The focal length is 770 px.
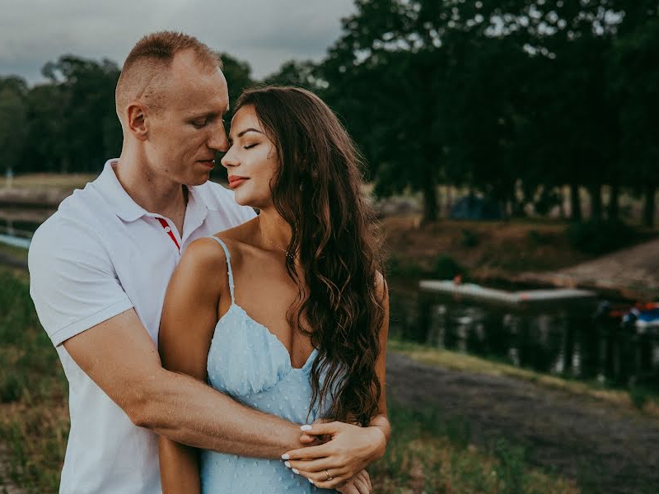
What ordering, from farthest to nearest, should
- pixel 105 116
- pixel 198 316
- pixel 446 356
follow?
pixel 105 116 → pixel 446 356 → pixel 198 316

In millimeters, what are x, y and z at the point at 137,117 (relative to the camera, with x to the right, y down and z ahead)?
(-654, -443, 2644)

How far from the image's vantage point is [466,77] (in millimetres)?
36177

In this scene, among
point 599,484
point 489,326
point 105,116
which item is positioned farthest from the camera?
point 105,116

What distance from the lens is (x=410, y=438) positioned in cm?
803

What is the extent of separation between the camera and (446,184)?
44.1 metres

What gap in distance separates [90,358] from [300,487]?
0.77 metres

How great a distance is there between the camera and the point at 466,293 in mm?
28282

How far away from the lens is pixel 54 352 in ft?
32.3

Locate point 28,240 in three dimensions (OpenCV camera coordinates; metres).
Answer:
(-15.16, -0.35, 38.98)

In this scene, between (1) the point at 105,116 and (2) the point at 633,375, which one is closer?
(2) the point at 633,375

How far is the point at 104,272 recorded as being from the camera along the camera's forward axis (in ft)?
7.52

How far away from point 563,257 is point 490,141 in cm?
704

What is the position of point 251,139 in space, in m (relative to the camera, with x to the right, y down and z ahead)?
(-0.25, -0.34, 2.45)

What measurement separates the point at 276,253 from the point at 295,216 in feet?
0.48

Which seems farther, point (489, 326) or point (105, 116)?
point (105, 116)

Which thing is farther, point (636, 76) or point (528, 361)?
point (636, 76)

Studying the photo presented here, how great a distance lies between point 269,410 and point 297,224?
59cm

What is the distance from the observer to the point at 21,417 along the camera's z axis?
6.97 m

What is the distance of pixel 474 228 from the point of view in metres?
38.4

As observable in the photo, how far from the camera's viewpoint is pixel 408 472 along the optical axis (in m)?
6.39

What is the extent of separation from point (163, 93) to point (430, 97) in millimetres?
37820

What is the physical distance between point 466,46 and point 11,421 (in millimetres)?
34633
